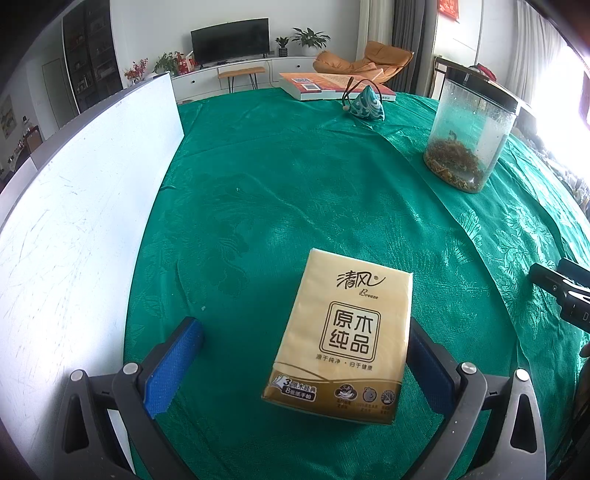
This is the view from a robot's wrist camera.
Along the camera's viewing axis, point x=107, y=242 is 10.4 cm out.
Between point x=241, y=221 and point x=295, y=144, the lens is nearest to point x=241, y=221.
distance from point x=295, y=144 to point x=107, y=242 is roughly 19.9 cm
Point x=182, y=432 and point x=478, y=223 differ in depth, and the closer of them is point x=182, y=432.
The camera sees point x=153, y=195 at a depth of 17.1 cm.
